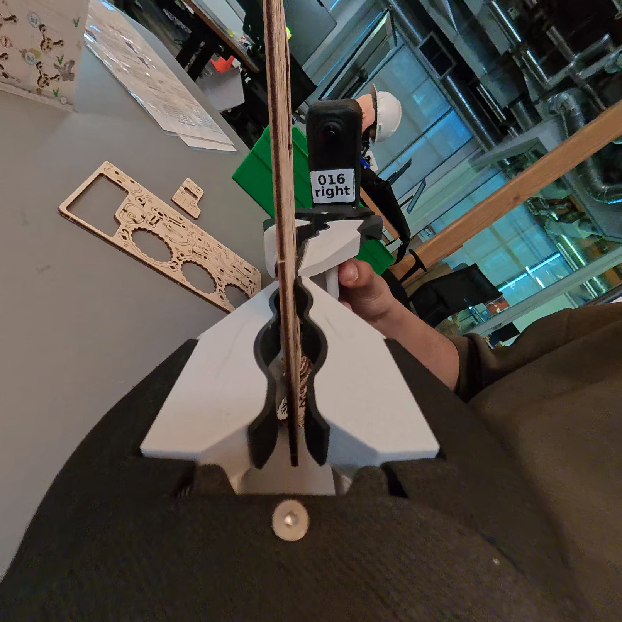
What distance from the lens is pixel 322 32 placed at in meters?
4.80

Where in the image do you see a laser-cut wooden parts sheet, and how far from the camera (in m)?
(279,130), 0.089 m

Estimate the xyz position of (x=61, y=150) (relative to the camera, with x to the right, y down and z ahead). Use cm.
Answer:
(-17.9, -11.5, 21.2)

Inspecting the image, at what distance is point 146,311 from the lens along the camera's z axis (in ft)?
0.62

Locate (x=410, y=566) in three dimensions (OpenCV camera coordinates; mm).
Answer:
(14, 37, 46)

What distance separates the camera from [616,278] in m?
3.88

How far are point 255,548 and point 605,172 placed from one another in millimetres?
4626

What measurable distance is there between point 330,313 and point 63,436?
0.12m

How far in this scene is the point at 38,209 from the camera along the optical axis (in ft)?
0.56

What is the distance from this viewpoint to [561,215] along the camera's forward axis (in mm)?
5161

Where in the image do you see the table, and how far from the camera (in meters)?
(5, 299), 0.132 meters

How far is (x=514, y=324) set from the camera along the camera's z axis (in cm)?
400.3

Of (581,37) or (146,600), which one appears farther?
(581,37)

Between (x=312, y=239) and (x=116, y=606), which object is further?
(x=312, y=239)

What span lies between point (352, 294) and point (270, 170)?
10.51 inches

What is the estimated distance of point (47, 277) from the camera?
0.15 m

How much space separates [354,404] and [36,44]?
12.41 inches

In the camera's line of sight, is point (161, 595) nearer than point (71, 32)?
Yes

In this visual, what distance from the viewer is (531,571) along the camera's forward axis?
50mm
